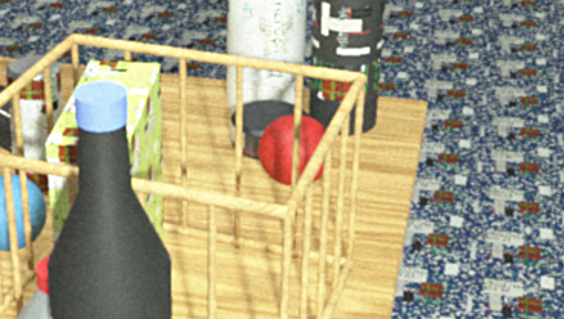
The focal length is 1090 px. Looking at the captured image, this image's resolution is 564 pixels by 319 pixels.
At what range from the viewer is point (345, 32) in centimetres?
116.1

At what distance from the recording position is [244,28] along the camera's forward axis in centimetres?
119.9

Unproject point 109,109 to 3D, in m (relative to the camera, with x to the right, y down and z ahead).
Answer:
(-0.095, -0.027, 0.597)

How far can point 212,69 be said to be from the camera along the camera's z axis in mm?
2835

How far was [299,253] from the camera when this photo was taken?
3.276 feet

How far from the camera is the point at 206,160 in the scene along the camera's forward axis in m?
1.161

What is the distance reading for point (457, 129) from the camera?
8.460 ft

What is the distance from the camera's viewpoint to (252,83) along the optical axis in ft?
4.023

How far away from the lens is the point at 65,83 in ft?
4.321

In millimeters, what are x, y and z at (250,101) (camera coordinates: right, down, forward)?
(-35, -65, 1238)

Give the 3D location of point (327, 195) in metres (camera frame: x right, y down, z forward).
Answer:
(0.034, 0.027, 0.832)

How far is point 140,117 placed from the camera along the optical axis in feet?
2.643
